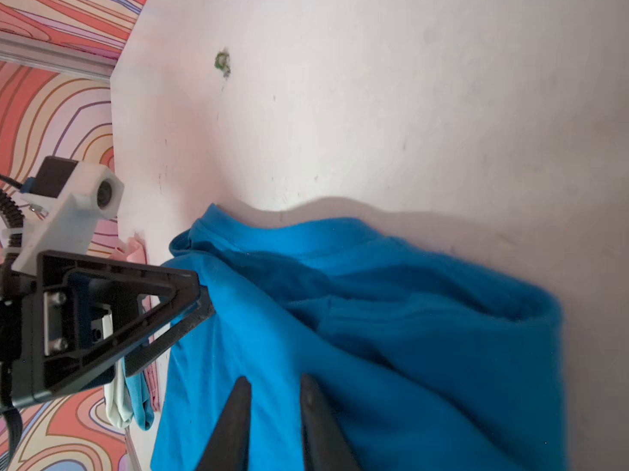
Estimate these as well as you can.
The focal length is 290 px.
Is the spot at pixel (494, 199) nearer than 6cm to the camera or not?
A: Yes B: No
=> B
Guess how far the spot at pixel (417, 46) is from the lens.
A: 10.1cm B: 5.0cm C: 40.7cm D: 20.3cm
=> A
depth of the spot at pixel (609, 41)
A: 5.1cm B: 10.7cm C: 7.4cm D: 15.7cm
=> C
